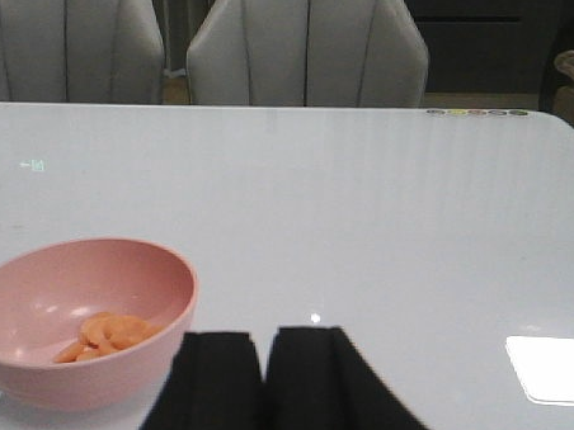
pixel 357,142 depth	785 millimetres
depth to pixel 299,123	850 millimetres
pixel 83,403 camera depth	331 millimetres
pixel 357,142 distance from pixel 83,403	530 millimetres
depth of pixel 269,321	442 millimetres
